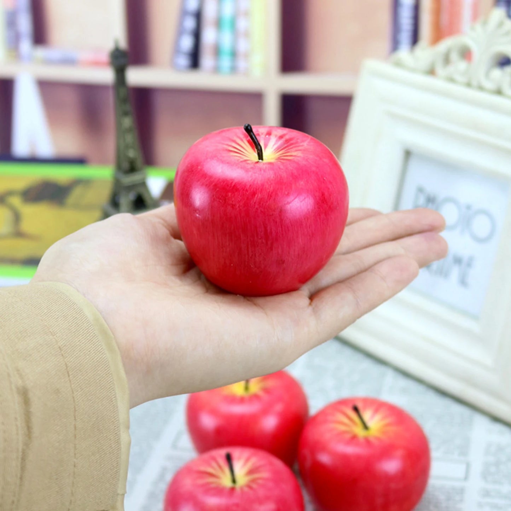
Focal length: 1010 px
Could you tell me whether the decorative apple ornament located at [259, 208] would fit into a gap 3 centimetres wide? no
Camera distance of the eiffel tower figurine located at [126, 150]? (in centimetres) Approximately 74.7 centimetres.
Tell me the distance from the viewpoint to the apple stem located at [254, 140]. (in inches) I'd say 16.7 inches.
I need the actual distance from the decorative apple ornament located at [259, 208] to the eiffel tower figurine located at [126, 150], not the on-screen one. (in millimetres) ~350 millimetres
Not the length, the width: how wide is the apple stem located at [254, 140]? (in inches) Best guess: 0.1 inches.
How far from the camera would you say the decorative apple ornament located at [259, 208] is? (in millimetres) Close to 416 millimetres.
